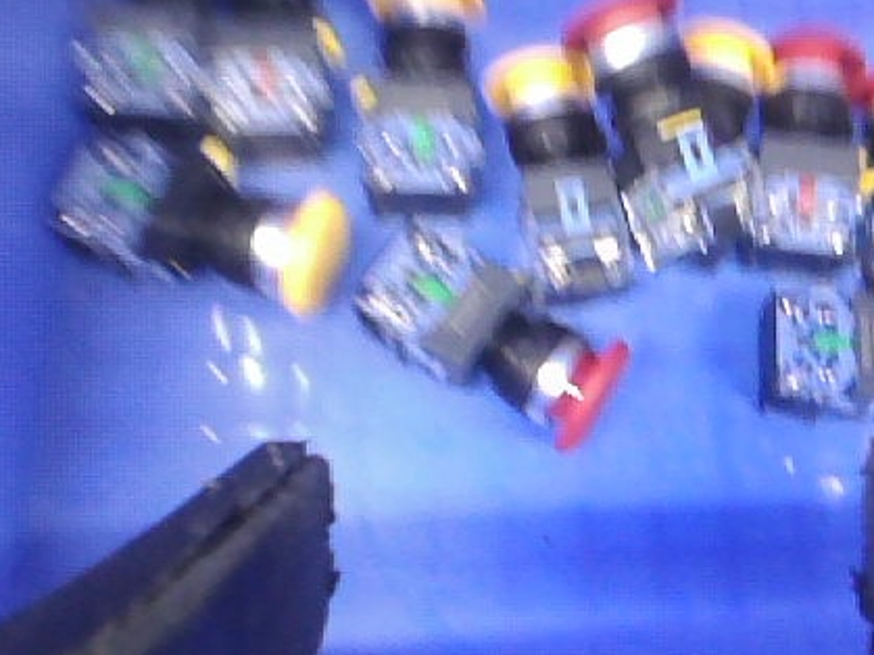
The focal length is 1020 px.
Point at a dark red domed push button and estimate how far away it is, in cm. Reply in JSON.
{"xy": [595, 376], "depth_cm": 29.4}
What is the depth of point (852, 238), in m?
0.317
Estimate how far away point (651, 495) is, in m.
0.309
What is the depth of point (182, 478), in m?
0.296
